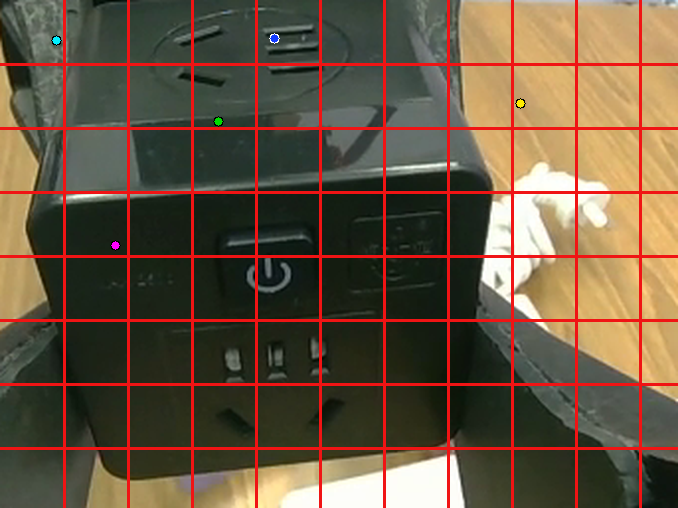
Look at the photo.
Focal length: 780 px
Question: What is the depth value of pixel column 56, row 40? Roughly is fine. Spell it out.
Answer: Fourteen centimetres.

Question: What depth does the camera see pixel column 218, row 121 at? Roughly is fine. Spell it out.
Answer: Ten centimetres.

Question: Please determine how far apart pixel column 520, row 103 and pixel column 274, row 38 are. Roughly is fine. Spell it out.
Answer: Fifty-four centimetres.

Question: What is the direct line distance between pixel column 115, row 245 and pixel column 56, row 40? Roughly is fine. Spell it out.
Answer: Six centimetres.

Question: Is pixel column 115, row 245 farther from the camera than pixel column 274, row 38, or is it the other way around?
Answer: Pixel column 274, row 38.

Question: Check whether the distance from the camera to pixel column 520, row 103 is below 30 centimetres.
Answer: No.

